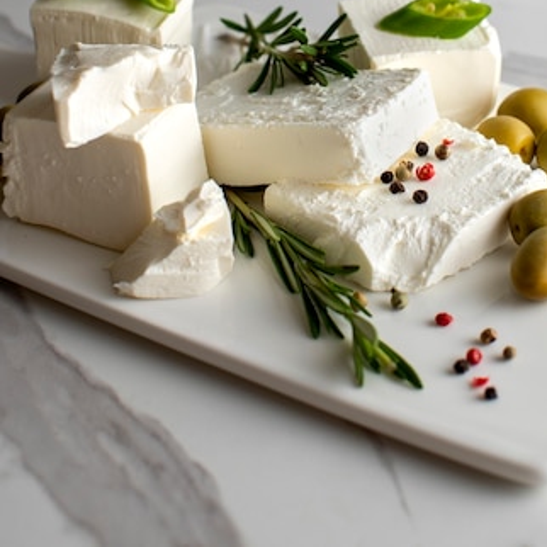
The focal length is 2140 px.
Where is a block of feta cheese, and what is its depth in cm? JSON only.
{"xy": [410, 218], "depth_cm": 68.8}
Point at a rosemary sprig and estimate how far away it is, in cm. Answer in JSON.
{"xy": [318, 291], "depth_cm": 67.7}
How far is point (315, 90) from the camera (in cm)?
72.1
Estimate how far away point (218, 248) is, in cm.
68.1
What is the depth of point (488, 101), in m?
0.750
